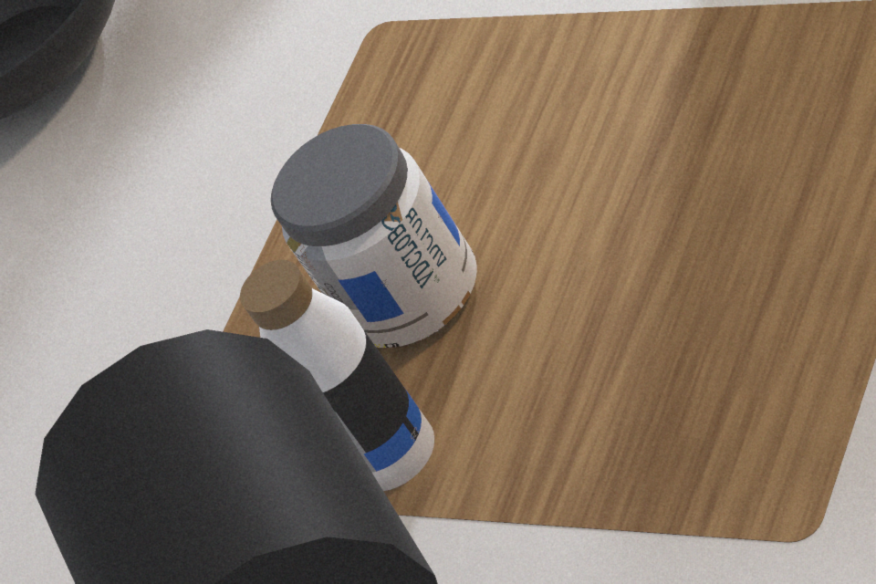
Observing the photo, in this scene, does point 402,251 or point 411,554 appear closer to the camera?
point 411,554

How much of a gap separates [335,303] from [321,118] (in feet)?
0.883

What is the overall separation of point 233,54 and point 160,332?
203 millimetres

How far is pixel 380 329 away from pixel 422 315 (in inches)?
0.90

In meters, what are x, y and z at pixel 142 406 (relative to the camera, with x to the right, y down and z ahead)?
(-0.094, 0.036, 0.887)

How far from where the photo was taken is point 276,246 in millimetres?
1458

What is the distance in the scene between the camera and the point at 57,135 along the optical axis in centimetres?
160.3

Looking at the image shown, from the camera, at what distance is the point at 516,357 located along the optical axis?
133.2cm

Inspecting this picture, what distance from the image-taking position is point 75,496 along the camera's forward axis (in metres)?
0.887

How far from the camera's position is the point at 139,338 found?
1.459 metres

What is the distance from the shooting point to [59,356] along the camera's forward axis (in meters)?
1.476

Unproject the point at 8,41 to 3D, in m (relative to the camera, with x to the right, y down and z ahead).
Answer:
(-0.259, -0.151, 1.677)

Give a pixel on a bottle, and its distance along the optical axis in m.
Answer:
[342, 370], 1.256 m

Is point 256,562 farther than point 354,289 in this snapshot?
No

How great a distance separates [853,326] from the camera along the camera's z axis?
4.115ft

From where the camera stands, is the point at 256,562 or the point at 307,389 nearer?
the point at 256,562

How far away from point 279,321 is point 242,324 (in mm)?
196

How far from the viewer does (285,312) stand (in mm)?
1234
